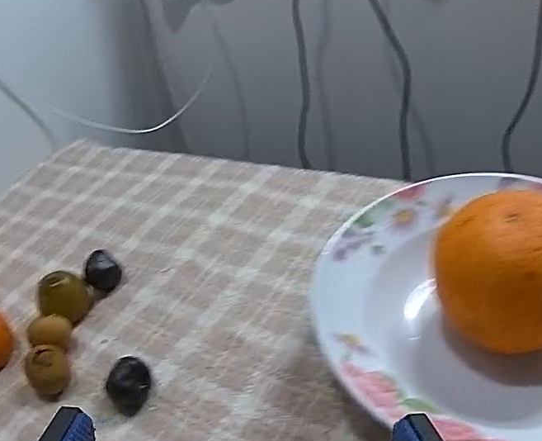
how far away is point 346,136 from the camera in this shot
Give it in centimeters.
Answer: 56.1 centimeters
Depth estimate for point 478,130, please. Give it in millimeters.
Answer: 474 millimeters
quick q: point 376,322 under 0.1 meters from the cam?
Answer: no
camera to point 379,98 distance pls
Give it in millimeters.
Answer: 512 millimeters
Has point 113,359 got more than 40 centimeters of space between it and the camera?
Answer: no
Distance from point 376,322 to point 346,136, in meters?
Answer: 0.370 meters
